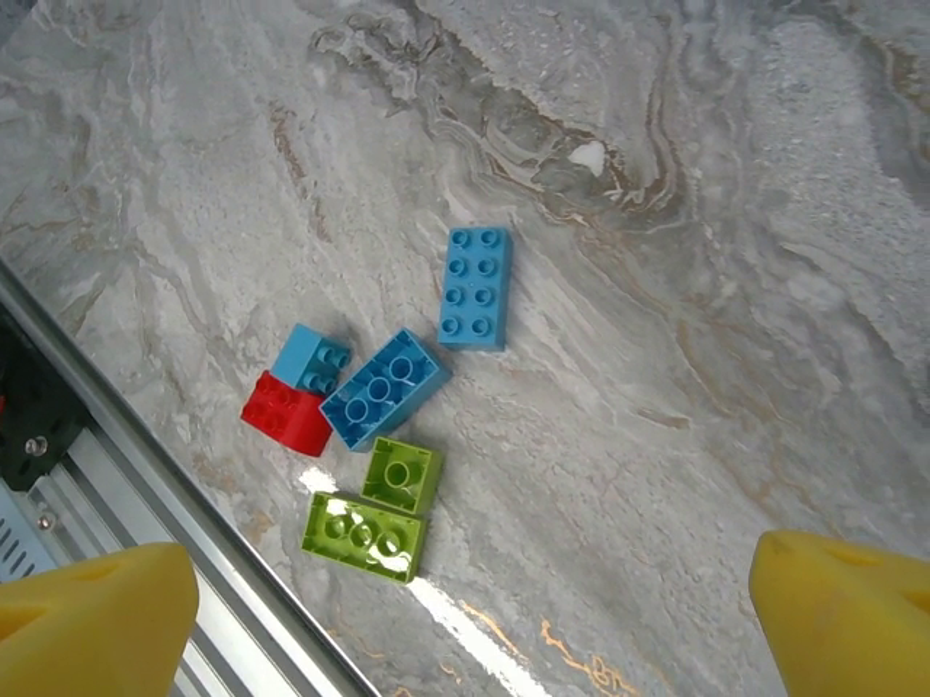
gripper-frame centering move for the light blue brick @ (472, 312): 0.3 cm right; 3.6 cm down
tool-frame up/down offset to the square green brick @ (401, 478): 11.2 cm down
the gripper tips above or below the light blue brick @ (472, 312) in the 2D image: below
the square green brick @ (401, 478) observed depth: 29.1 cm
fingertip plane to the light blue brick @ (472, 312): 20.5 cm
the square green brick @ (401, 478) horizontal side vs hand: left
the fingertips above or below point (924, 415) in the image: below
